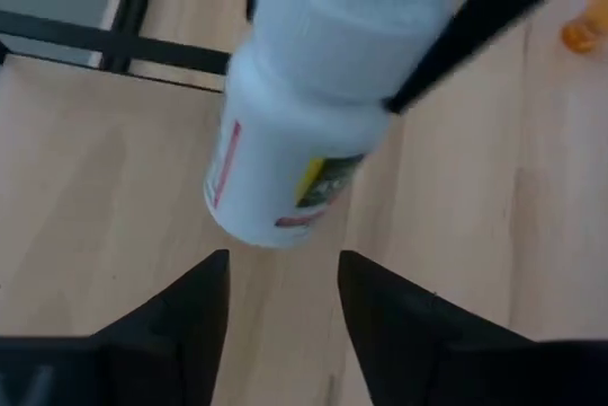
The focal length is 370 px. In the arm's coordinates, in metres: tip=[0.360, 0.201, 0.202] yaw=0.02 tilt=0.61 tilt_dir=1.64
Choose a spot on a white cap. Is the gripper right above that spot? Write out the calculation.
White cap: pixel (343, 46)
Spot straight below the gripper: (284, 282)
Gap right in the image ≈ 0.010 m
Gap up in the image ≈ 0.040 m
Image right, in the arm's axes = (cos(yaw), sin(yaw)) = (cos(0.02), sin(0.02)) = (1.000, 0.020)
Image up, in the arm's axes = (-sin(yaw), cos(yaw)) = (-0.020, 1.000)
Move = gap right × image right + gap up × image up = 0.010 × (1.000, 0.020) + 0.040 × (-0.020, 1.000) = (0.009, 0.040) m
New position = tip + move = (0.360, 0.201) + (0.009, 0.040) = (0.369, 0.241) m
Distance to move = √(0.009² + 0.040²) = 0.041 m
Lined up (within 0.02 m)? 0.041 ≥ 0.02, so no
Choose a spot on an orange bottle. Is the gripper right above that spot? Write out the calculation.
Orange bottle: pixel (589, 29)
Spot straight below the gripper: (284, 282)
Gap right in the image ≈ 0.308 m
Gap up in the image ≈ 0.246 m
Image right, in the arm's axes = (cos(yaw), sin(yaw)) = (cos(0.02), sin(0.02)) = (1.000, 0.020)
Image up, in the arm's axes = (-sin(yaw), cos(yaw)) = (-0.020, 1.000)
Move = gap right × image right + gap up × image up = 0.308 × (1.000, 0.020) + 0.246 × (-0.020, 1.000) = (0.303, 0.252) m
New position = tip + move = (0.360, 0.201) + (0.303, 0.252) = (0.663, 0.453) m
Distance to move = √(0.303² + 0.252²) = 0.394 m
Lined up (within 0.02 m)? 0.394 ≥ 0.02, so no
